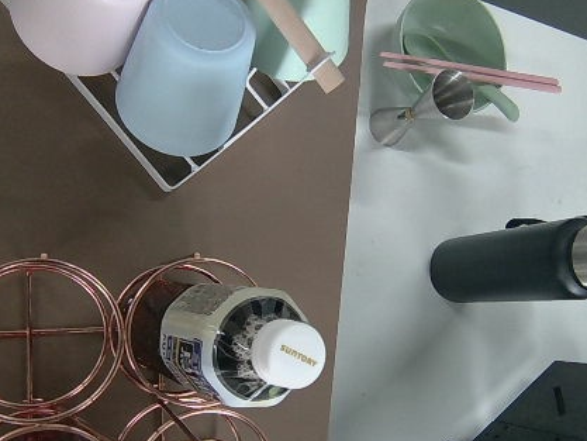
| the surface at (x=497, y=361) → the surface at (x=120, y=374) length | 44cm |
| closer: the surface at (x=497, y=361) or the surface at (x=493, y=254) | The surface at (x=493, y=254) |
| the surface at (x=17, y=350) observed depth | 44cm |
